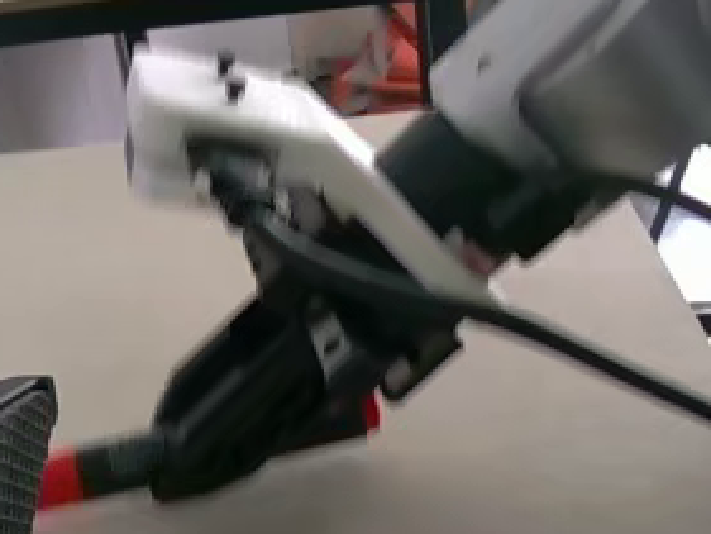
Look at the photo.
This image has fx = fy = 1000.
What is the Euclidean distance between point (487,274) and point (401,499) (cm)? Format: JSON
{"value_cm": 7.4}

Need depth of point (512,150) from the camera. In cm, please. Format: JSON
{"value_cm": 27.2}

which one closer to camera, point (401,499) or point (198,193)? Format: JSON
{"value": "point (198,193)"}

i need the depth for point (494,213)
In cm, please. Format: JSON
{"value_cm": 27.8}

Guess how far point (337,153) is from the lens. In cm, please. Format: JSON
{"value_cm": 25.5}

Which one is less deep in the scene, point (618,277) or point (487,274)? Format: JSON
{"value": "point (487,274)"}

